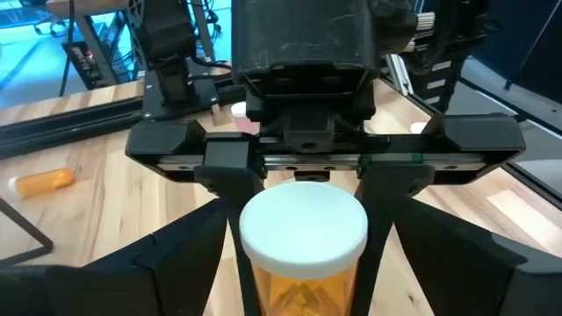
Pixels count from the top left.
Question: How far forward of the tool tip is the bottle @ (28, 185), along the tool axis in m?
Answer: 0.237 m

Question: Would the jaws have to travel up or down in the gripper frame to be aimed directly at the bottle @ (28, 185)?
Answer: down

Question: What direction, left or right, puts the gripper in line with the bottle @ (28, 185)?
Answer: left

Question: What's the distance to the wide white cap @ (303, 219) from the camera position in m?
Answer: 0.101 m

